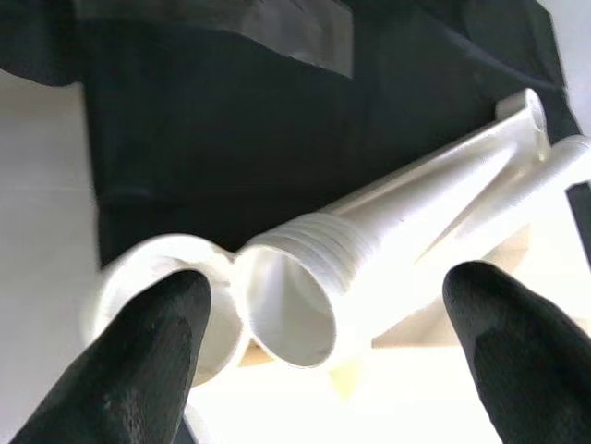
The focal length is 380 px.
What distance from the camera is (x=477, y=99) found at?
382 mm

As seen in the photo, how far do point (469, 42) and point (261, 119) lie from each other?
0.951 ft

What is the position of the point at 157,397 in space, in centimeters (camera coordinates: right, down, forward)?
(-2.6, 3.3, 7.0)

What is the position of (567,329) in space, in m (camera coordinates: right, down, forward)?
(0.046, 0.019, 0.064)

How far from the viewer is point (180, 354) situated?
0.080 m

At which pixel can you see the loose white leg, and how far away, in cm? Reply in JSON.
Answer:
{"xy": [368, 250], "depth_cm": 14.2}

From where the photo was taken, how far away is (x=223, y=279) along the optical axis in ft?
0.515

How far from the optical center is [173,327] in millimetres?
76

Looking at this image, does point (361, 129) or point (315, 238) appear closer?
point (315, 238)

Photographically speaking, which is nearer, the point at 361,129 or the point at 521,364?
the point at 521,364

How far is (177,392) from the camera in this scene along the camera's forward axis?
8.0 cm

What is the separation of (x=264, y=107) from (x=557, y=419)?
206mm

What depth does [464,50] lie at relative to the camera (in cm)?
38.2

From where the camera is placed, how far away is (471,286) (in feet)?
0.281

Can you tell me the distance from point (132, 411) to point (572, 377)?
71mm

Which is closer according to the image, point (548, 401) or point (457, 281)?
point (548, 401)

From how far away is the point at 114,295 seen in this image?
5.22 inches

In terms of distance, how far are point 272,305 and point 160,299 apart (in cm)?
8.2
